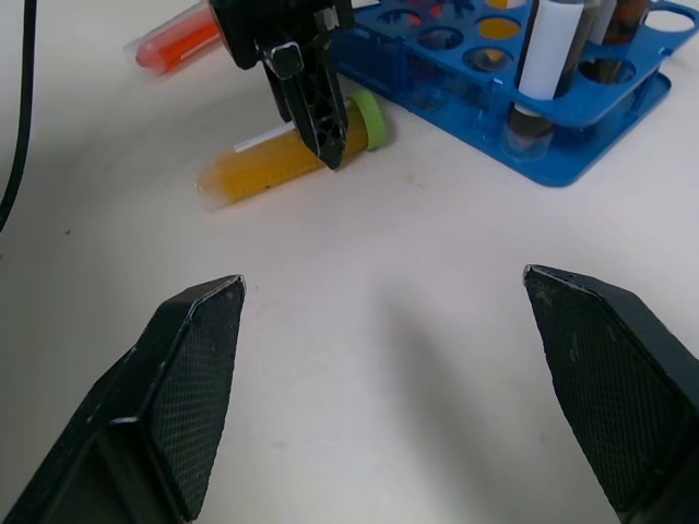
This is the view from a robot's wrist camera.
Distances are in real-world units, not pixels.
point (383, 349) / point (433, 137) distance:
0.15m
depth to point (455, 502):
0.16m
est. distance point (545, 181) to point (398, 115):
0.11m
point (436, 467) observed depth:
0.16m
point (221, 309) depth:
0.09m
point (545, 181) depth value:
0.24m
